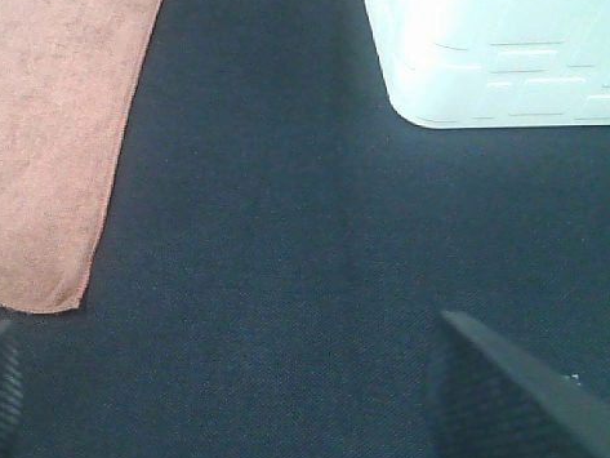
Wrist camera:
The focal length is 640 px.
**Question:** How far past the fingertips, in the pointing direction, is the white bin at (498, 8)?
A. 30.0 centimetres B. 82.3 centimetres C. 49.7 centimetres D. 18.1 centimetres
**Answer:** A

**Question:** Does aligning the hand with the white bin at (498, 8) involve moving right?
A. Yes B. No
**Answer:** A

